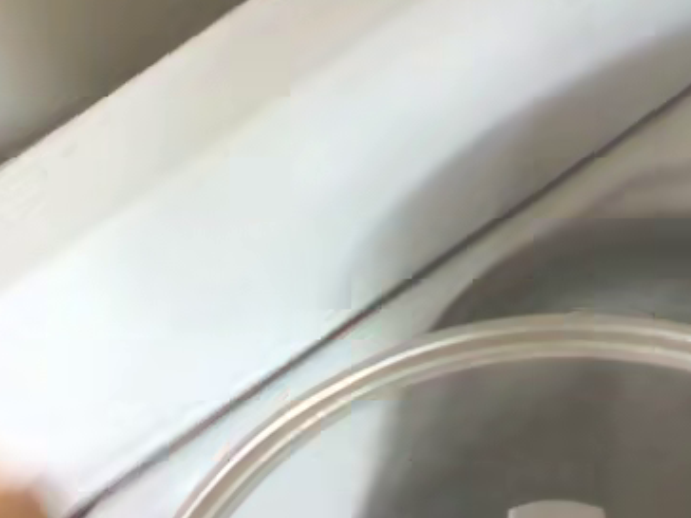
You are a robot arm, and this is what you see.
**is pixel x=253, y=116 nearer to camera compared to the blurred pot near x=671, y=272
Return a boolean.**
True

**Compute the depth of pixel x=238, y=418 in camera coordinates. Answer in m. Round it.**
0.39 m

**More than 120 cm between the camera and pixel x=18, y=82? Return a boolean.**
False

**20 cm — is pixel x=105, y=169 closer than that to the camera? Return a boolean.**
False

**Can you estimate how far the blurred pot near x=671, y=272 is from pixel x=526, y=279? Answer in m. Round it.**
0.05 m

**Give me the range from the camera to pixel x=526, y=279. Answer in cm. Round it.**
40 cm

